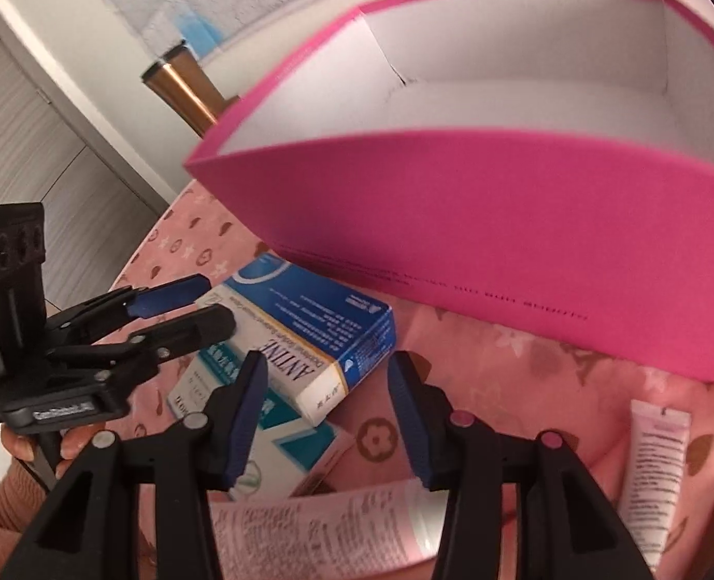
> Do you think the spot at (211, 443) or the spot at (562, 102) is closer to the camera?
spot at (211, 443)
> How far is the spot at (237, 365) from where the picture was taken in inches? Round it. Leave out the unit.
7
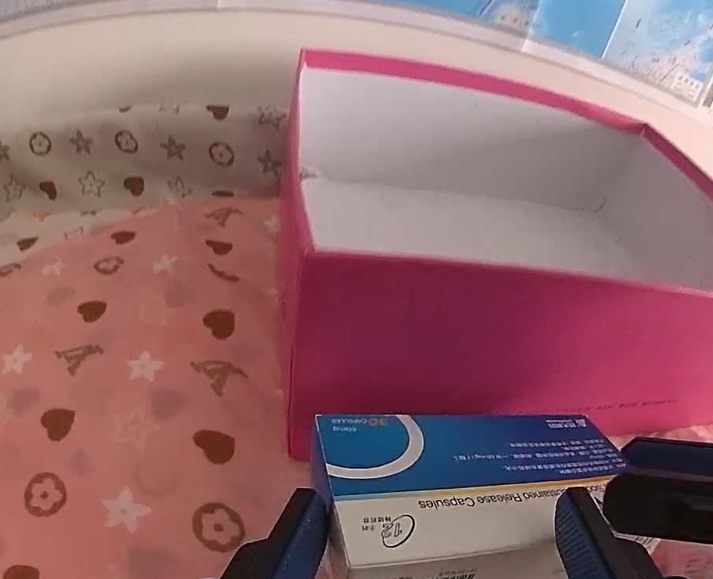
> Do you think the spot at (543, 339) or the spot at (678, 171) is closer to the camera?
spot at (543, 339)
> How far is the spot at (358, 378) from where the picture was taken in inches? Round it. Leave out the unit.
6
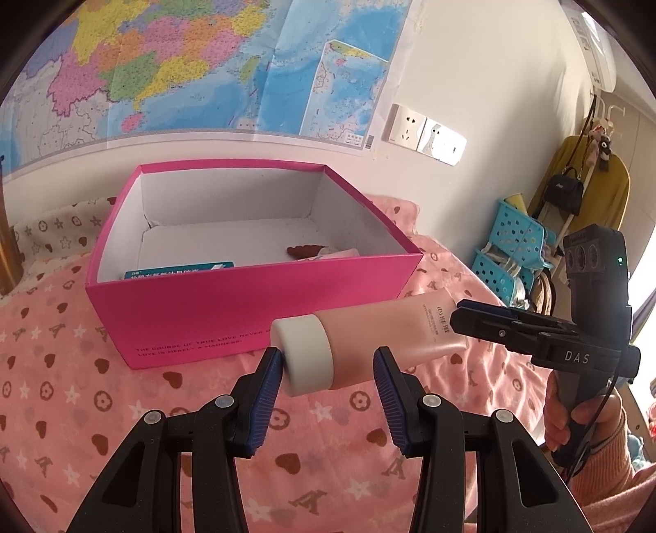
> Do you think the spot at (198, 206) or the spot at (203, 392) is closer to the camera?
spot at (203, 392)
> How far is the spot at (294, 333) from where the picture was taken in inches? Round it. Leave out the unit.
5
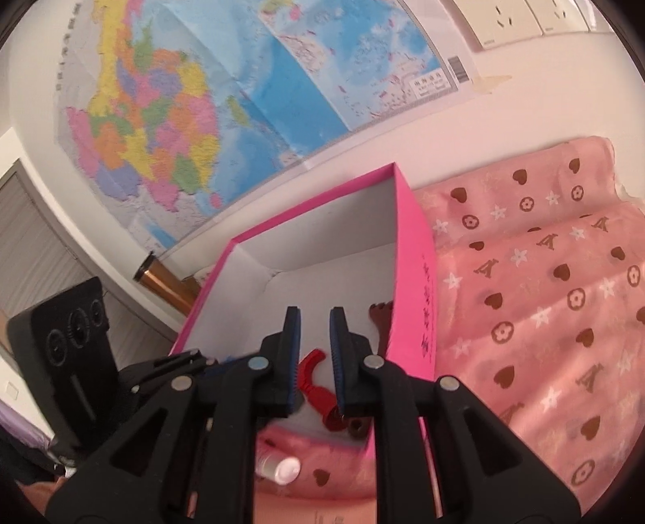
> Do you think the spot at (424, 87) or the spot at (329, 368) is closer to the camera?
spot at (424, 87)
> How far is the spot at (209, 270) from where the picture was taken in inches? Round it. Leave out the unit.
22
